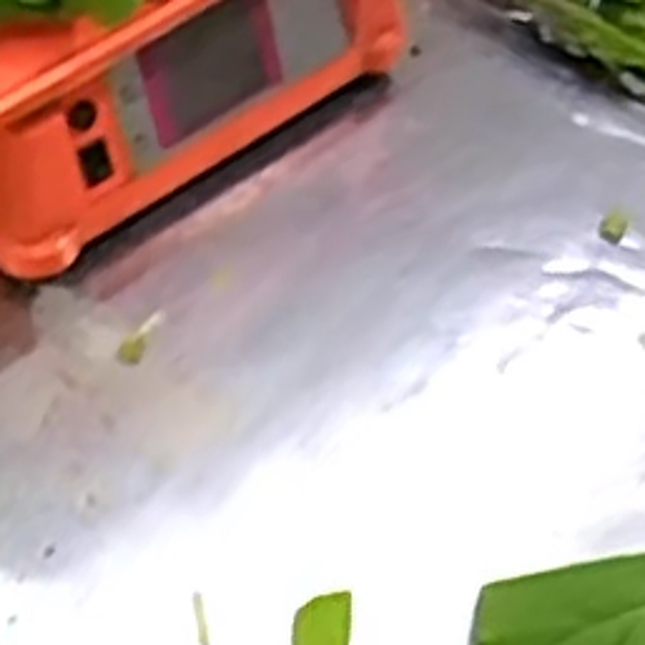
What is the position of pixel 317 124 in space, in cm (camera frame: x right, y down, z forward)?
(-0.2, -9.5, 71.0)

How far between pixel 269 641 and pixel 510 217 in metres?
0.237

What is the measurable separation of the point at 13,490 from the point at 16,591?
0.145 ft

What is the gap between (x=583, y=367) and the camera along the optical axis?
2.139 ft

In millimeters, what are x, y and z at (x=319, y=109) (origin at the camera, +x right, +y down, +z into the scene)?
(-1, -103, 711)

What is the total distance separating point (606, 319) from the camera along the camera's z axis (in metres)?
0.660

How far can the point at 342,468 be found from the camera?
0.612 m

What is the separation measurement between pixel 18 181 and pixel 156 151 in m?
0.072

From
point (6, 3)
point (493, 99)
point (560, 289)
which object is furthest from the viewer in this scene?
point (493, 99)

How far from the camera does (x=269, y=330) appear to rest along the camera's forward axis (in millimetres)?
644

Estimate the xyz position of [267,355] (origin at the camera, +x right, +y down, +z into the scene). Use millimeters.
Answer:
(-24, 14, 639)

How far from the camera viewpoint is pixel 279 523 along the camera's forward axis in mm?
594

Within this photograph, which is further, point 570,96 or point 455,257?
point 570,96

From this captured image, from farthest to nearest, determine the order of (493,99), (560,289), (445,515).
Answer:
(493,99) > (560,289) > (445,515)

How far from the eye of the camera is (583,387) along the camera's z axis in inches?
25.44

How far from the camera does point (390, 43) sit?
2.351ft

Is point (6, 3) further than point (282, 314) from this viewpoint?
No

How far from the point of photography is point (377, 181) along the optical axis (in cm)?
69.4

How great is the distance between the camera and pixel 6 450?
0.606 meters

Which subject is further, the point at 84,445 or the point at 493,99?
the point at 493,99

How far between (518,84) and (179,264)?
0.680 feet

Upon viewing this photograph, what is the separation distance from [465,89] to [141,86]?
18.7 cm

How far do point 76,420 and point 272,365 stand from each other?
0.087 meters
